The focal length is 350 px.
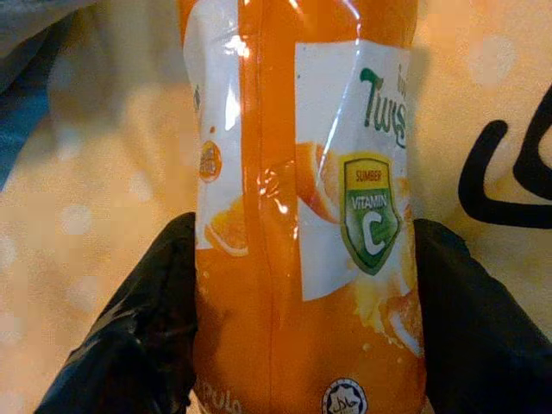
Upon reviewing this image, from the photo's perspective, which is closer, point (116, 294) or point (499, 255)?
point (116, 294)

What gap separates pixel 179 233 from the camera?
8.1cm

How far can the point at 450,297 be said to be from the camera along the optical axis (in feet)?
0.222

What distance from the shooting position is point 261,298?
6.6 cm

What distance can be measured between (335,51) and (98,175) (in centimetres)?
9.7

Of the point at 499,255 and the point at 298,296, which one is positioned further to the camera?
the point at 499,255

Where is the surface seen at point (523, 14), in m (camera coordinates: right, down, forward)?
(0.063, -0.048, 0.089)

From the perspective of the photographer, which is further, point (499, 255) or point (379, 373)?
point (499, 255)

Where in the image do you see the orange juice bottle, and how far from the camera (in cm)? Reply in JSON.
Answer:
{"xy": [301, 216], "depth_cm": 6.3}

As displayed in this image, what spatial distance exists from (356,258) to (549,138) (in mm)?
63

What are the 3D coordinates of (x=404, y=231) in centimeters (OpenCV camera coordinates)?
(2.6, 0.6, 7.1)

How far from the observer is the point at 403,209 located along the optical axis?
71 mm

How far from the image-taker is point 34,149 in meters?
0.133

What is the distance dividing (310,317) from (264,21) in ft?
0.183

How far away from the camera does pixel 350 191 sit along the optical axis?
65 mm

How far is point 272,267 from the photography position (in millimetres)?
65

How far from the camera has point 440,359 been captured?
70 mm

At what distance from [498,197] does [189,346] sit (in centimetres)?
8.6
